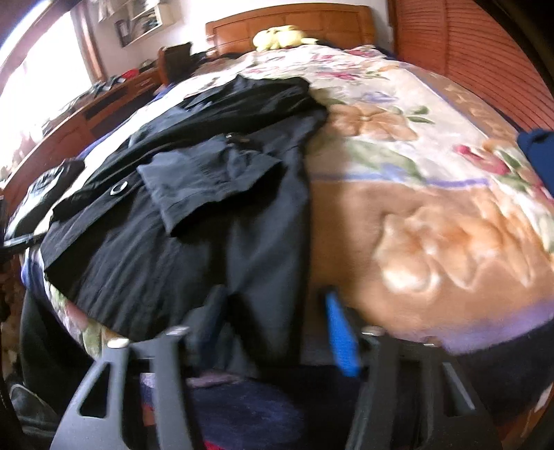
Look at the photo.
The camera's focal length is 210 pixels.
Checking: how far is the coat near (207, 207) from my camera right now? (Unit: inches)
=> 5.2 inches
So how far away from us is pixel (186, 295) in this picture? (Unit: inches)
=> 4.2 inches
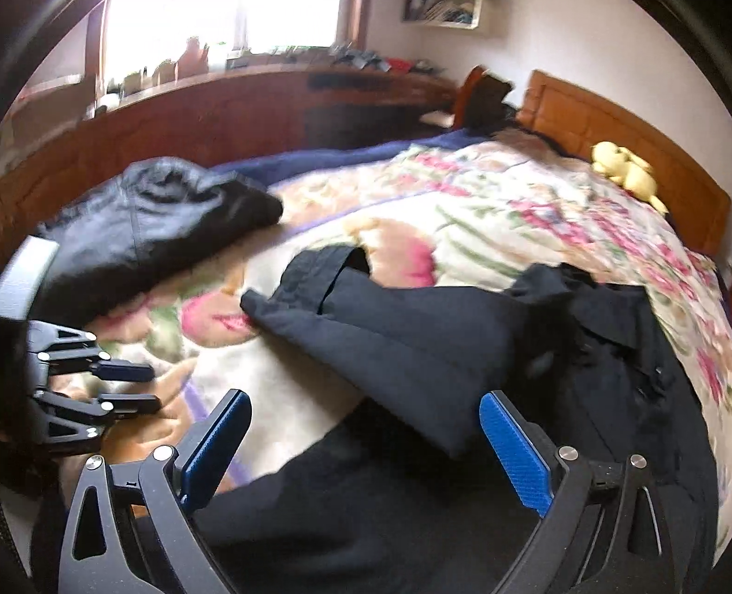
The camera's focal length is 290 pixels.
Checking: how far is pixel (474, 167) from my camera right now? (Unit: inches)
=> 23.7 inches
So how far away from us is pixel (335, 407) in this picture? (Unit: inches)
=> 7.1 inches
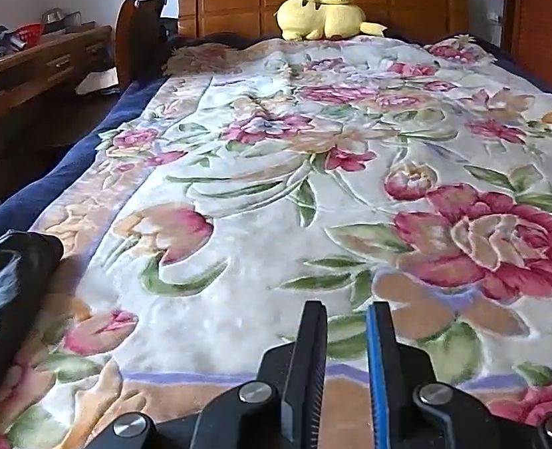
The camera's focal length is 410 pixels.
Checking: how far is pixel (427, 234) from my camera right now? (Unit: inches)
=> 19.6 inches
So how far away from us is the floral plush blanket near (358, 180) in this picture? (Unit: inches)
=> 24.8 inches
